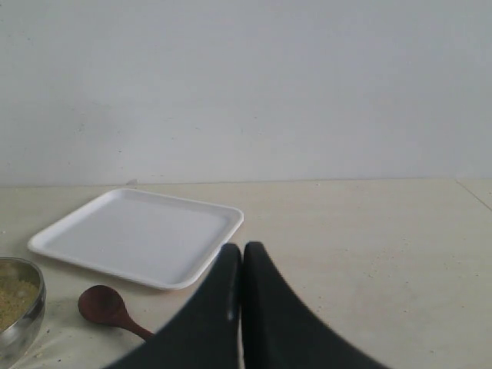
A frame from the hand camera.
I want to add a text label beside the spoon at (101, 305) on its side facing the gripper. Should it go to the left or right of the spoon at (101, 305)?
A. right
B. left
A
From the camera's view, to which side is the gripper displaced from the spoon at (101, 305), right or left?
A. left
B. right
B
